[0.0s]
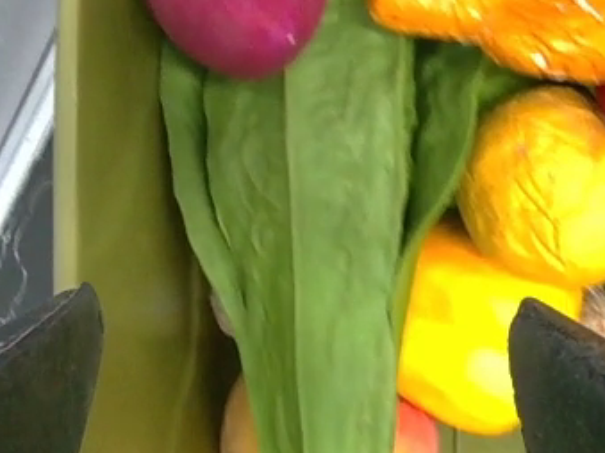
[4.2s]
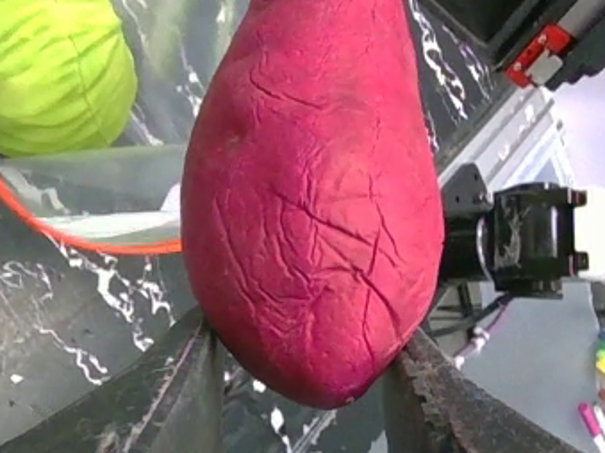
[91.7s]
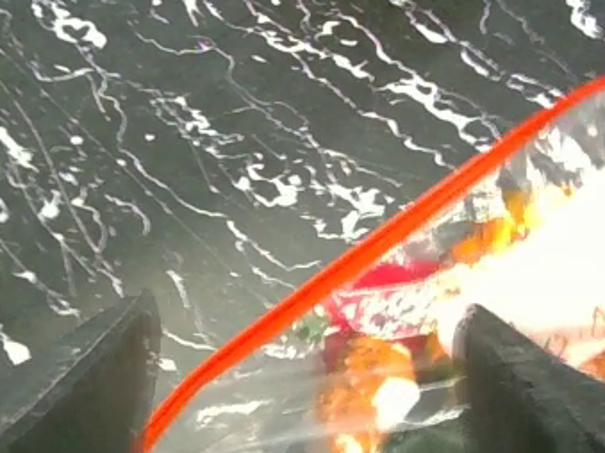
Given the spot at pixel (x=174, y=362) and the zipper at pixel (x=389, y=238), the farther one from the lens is the spot at pixel (x=174, y=362).
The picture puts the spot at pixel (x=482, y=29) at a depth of 59.0 cm.
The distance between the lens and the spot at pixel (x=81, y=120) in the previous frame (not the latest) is 35.2 cm.
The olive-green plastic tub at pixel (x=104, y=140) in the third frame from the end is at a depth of 20.7 cm.
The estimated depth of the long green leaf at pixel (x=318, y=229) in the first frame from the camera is 21.8 cm.
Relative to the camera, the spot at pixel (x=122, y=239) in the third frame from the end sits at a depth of 22.3 cm.
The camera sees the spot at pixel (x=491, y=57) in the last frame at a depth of 57.7 cm.
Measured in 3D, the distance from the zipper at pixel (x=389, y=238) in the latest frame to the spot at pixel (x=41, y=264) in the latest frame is 26.5 cm.
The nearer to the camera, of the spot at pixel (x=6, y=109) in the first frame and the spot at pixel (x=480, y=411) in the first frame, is the spot at pixel (x=480, y=411) in the first frame.
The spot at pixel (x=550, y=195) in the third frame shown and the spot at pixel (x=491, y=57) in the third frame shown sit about 29.0 cm from each other.
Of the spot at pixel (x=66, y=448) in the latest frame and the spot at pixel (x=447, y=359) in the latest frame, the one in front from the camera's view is the spot at pixel (x=66, y=448) in the latest frame.
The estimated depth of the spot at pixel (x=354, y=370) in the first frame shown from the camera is 21.8 cm.
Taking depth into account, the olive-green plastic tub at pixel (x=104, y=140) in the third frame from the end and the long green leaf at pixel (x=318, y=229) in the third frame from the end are 6.3 cm apart.
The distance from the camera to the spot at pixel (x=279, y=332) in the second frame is 11.5 cm.
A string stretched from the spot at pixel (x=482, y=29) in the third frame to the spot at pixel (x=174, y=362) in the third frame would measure 34.4 cm.
